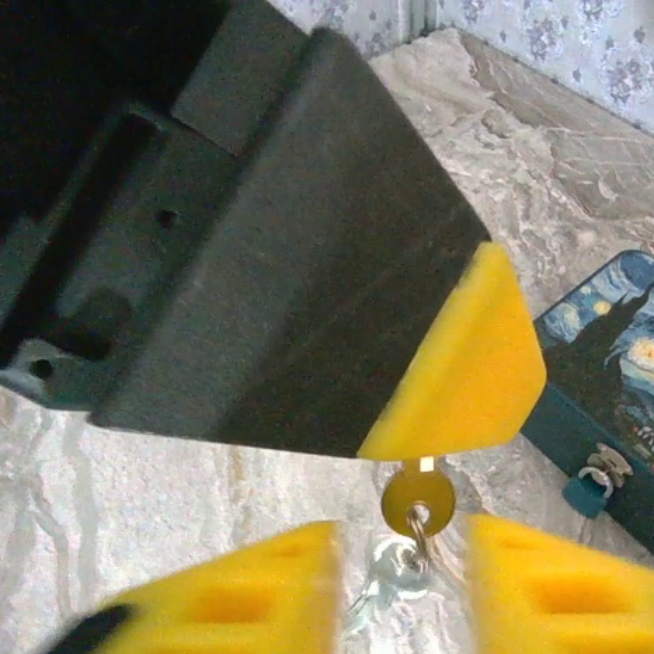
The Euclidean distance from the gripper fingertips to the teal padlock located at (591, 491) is 26 centimeters.
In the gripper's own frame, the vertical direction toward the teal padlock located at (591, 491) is down.
